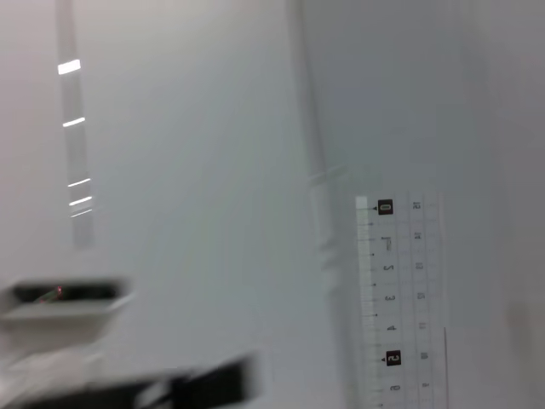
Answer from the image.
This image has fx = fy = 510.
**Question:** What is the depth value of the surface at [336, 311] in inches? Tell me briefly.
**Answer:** 36.1 inches, roughly.

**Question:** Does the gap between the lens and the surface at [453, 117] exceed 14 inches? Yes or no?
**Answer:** yes

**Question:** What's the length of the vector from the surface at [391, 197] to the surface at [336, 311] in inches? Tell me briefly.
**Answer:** Somewhere around 10.5 inches.

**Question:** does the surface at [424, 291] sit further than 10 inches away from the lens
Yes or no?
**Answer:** yes

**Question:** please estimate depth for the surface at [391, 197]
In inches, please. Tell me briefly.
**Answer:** I'd say 29.6 inches.

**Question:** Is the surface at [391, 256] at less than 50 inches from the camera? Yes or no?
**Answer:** yes

